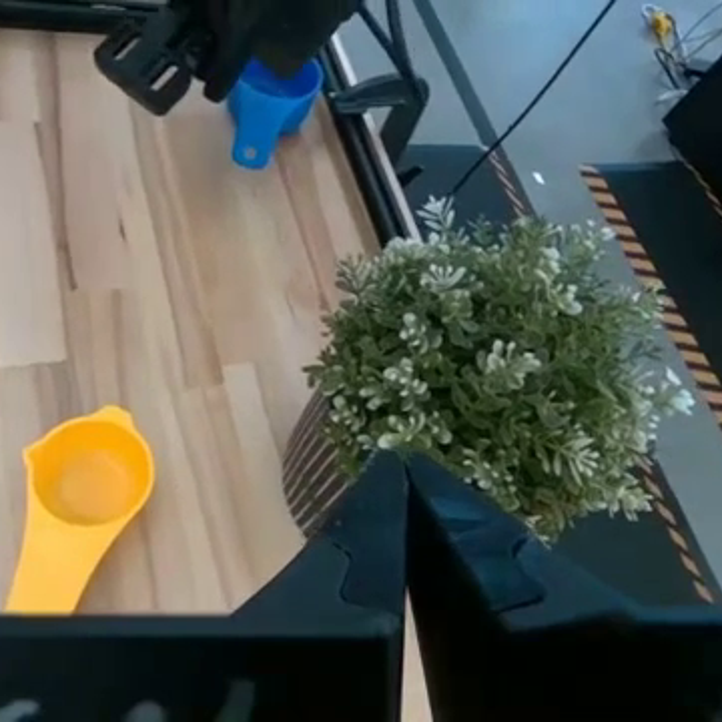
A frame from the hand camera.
hand lateral shift for the yellow cup = 161mm left
gripper advance to level with the yellow cup = 240mm
